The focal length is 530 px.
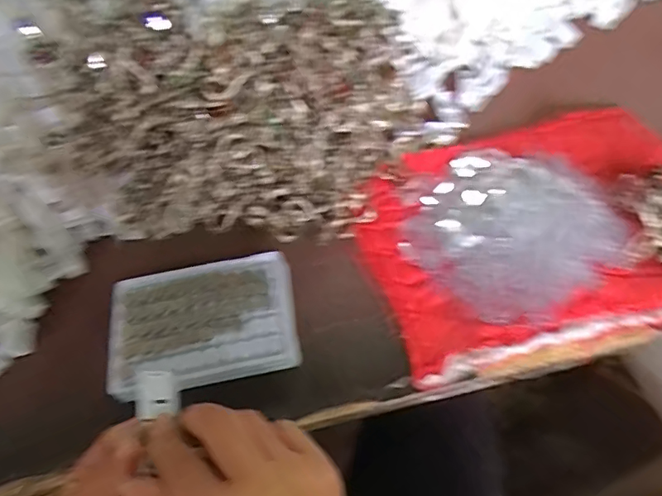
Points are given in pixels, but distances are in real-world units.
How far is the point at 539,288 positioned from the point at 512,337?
0.163 feet

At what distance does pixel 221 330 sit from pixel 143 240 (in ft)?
0.447

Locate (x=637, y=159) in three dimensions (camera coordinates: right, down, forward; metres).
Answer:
(0.293, -0.084, 0.484)

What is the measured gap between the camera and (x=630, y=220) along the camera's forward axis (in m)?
0.423

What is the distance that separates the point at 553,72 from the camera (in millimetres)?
559

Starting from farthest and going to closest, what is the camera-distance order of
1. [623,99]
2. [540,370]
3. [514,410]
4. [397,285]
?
[514,410] > [623,99] > [397,285] > [540,370]

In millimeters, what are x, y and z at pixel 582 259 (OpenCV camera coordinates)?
(202, 9, 409)

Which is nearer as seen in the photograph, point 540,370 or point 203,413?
point 203,413

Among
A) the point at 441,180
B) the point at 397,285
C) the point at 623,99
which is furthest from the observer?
the point at 623,99

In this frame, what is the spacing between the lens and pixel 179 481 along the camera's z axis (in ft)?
0.843

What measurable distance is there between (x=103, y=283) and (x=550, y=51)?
524 millimetres

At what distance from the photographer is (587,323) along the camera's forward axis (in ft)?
1.277

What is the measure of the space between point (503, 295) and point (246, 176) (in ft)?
0.759

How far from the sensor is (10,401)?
0.427 m

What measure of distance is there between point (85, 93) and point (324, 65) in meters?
0.193

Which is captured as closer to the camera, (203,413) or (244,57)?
(203,413)

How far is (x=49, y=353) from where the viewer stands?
43.4cm

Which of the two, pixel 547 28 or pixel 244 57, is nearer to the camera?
pixel 244 57

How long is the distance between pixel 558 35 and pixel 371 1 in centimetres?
23.8

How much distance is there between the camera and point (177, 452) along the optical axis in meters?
0.270

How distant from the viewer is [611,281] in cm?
40.2

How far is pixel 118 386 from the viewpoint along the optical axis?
1.248 feet

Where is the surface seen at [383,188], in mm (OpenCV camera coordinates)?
(48, -55, 478)
